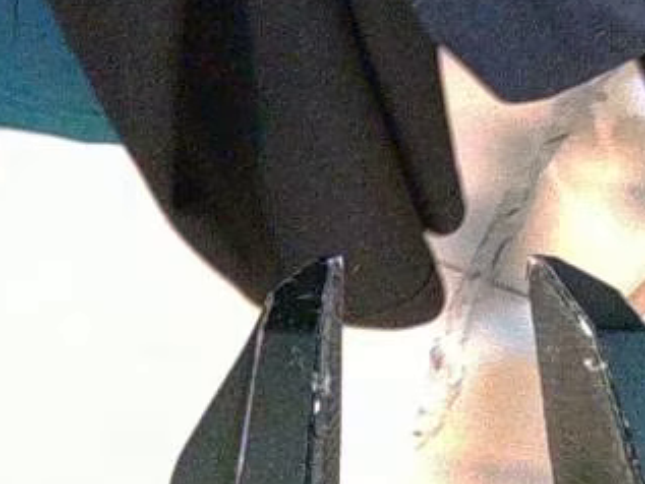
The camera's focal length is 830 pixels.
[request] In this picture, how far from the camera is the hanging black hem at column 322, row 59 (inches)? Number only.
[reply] 7.8
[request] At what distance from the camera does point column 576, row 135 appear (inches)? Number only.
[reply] 37.4
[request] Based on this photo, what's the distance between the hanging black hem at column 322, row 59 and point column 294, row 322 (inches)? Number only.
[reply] 4.6
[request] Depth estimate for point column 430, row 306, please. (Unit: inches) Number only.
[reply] 12.4
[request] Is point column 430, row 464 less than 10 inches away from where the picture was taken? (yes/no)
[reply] no
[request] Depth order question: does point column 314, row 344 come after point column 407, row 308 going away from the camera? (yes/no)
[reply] no
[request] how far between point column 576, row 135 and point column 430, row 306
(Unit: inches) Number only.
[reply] 27.6
